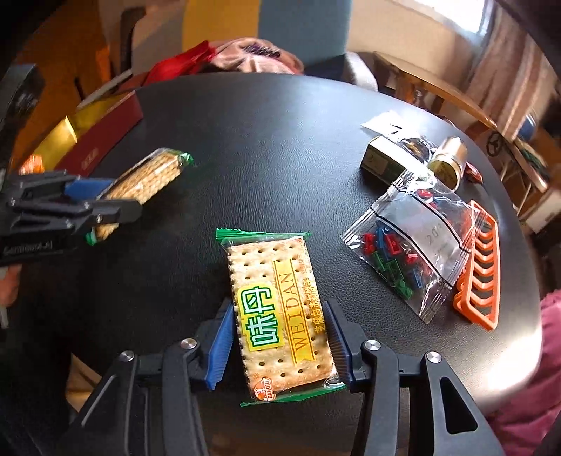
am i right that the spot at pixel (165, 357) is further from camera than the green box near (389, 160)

nope

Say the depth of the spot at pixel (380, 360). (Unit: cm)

about 6 cm

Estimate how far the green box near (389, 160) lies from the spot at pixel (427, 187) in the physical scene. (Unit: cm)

about 5 cm

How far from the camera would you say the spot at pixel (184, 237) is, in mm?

about 169 mm

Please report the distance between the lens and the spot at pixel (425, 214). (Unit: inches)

about 6 in

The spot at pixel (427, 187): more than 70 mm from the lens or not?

yep

